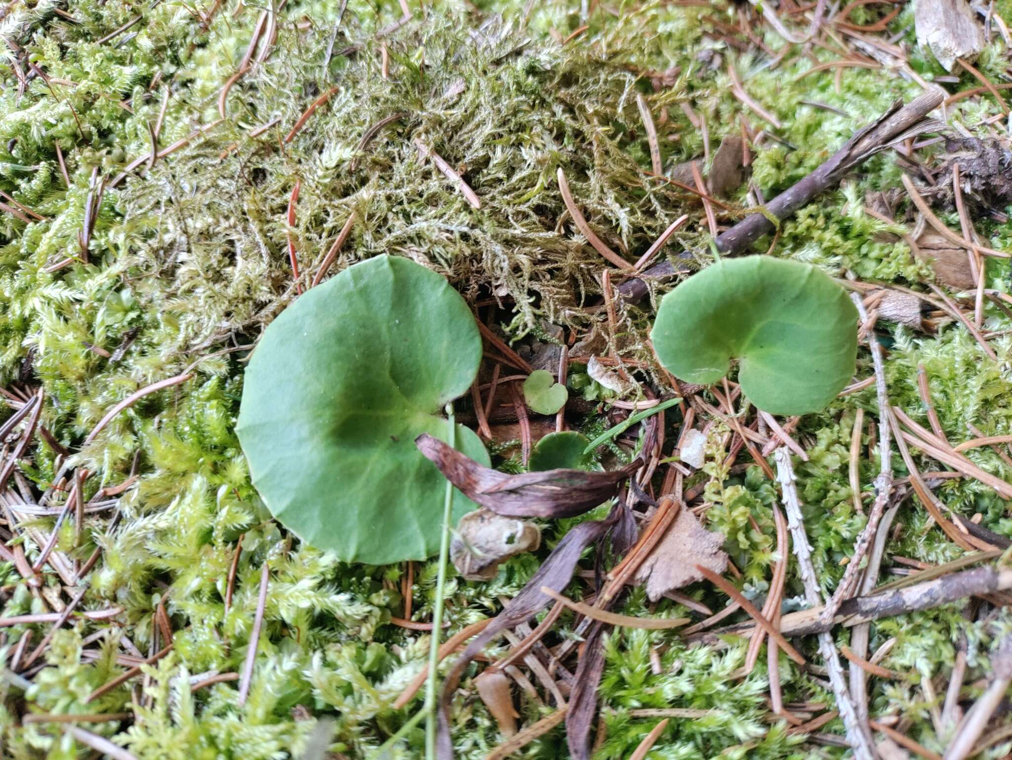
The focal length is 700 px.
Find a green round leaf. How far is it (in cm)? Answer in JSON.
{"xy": [361, 411], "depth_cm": 7.6}
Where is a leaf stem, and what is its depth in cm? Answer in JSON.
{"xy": [628, 424], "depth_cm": 8.0}
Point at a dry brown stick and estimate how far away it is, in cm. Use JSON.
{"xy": [813, 184], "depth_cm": 9.2}
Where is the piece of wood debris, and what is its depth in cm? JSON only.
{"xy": [490, 542], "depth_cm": 7.1}
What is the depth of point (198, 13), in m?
0.103
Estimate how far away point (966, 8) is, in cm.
10.5
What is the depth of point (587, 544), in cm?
7.2
